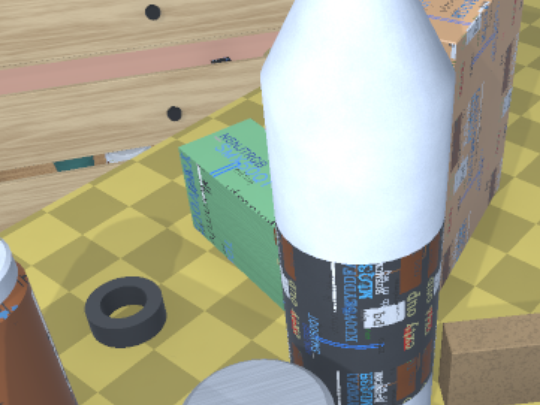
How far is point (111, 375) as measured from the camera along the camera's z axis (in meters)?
0.533

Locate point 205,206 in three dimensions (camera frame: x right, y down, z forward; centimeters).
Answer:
(-4.7, 0.4, 61.0)

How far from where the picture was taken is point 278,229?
0.394 m

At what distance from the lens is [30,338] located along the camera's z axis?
1.395 feet

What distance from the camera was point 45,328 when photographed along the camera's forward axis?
445 mm

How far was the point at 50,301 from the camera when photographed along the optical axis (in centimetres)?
59.7

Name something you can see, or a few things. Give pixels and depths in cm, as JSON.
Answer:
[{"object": "bottle", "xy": [361, 171], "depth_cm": 33.6}]

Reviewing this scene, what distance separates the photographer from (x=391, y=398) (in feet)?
1.415

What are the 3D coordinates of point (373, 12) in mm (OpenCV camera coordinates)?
(42, -75, 315)

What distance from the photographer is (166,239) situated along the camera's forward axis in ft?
2.107

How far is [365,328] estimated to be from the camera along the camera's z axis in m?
0.394
